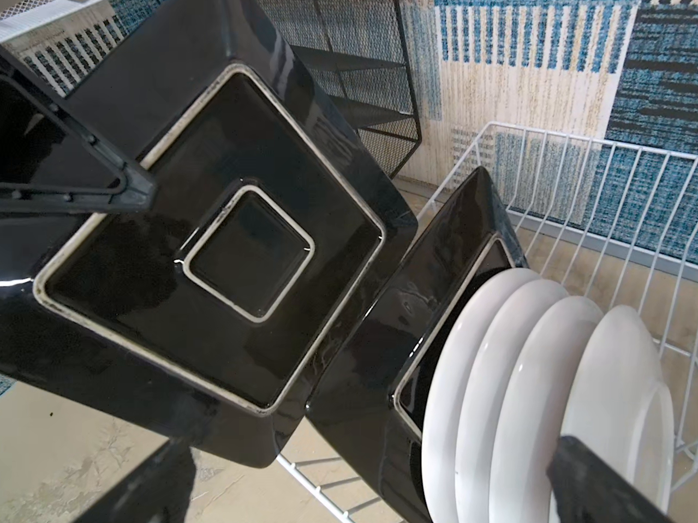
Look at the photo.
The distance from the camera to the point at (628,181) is 41 centimeters.
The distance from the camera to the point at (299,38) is 61 centimeters.
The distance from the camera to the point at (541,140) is 46 centimeters.
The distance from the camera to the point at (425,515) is 25 centimeters.
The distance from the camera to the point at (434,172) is 62 centimeters.
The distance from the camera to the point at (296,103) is 23 centimeters.
